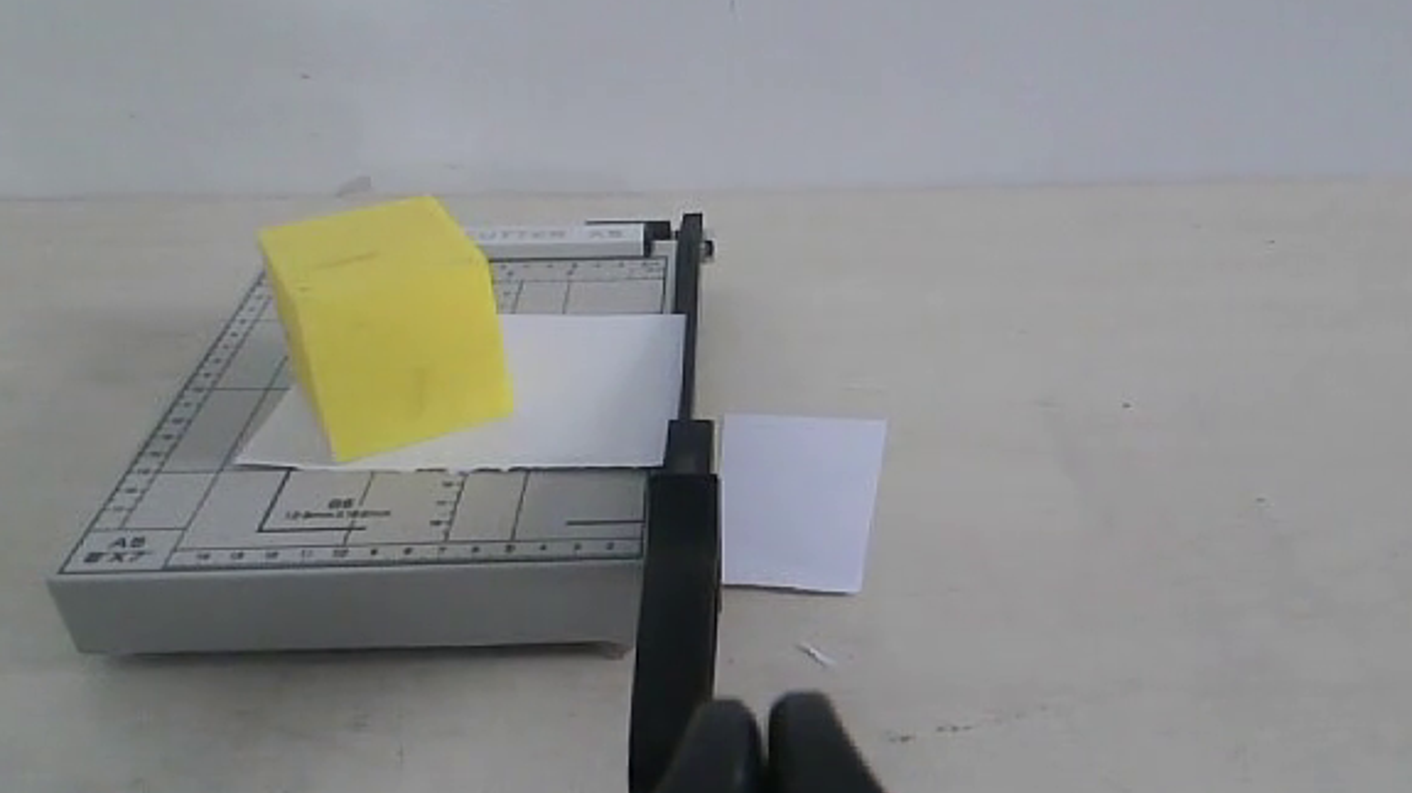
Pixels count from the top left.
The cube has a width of 65 millimeters.
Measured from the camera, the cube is 381 millimeters away.
